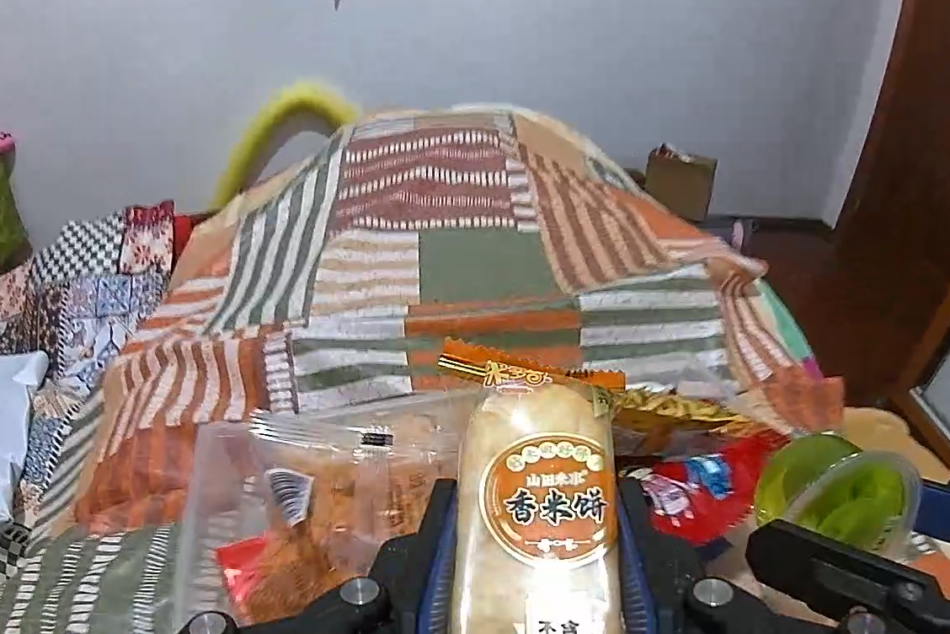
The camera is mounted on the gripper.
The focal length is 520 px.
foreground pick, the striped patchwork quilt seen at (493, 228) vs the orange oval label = orange oval label
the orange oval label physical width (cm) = 2.8
